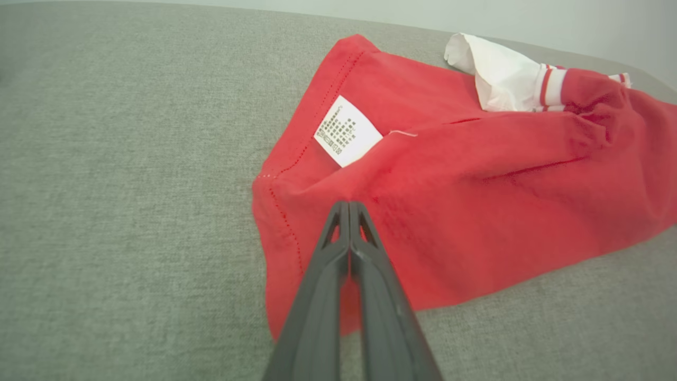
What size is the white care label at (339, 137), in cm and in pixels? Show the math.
Actual size ≈ 2.7 cm
Endpoints: (326, 151), (363, 114)
Size in the image = √((363 - 326)² + (151 - 114)²) = 52 px
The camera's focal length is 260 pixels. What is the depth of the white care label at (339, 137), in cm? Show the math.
Distance = focal length × actual size / size in the image = 260 × 2.7 / 52 = 13.5 cm
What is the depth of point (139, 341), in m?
0.096
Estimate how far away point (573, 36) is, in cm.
55.8
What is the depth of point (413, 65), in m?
0.219
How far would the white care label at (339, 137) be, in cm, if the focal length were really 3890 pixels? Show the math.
Distance = focal length × actual size / size in the image = 3890 × 2.7 / 52 = 202.0 cm
